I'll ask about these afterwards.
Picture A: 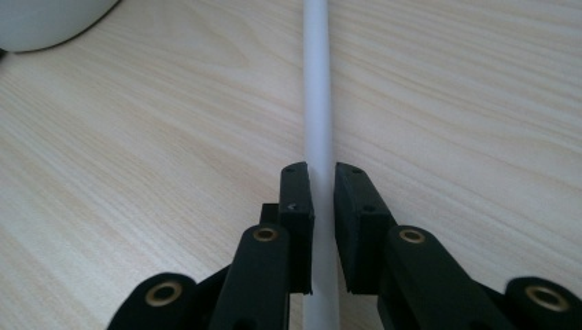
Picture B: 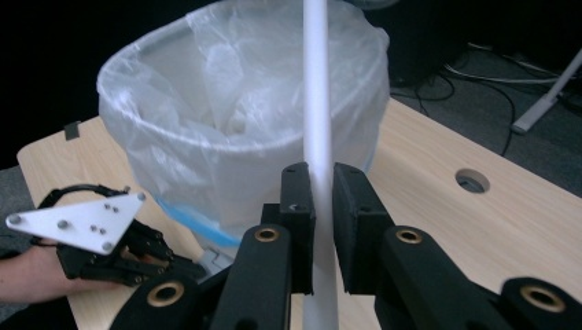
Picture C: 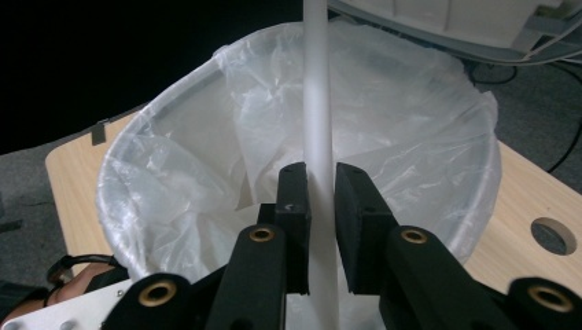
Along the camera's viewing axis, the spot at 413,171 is 0.17 m out.
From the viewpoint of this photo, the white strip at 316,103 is 0.11 m away.
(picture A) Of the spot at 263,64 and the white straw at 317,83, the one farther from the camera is the spot at 263,64.
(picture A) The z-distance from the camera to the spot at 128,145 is 0.15 m.
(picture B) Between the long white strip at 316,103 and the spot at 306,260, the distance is 0.06 m.
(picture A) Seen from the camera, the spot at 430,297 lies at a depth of 0.05 m.
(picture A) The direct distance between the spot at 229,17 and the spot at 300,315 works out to 0.17 m.
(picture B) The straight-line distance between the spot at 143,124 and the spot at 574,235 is 0.52 m.
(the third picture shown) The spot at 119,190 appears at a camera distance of 0.15 m.
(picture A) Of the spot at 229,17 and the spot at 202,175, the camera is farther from the spot at 229,17.
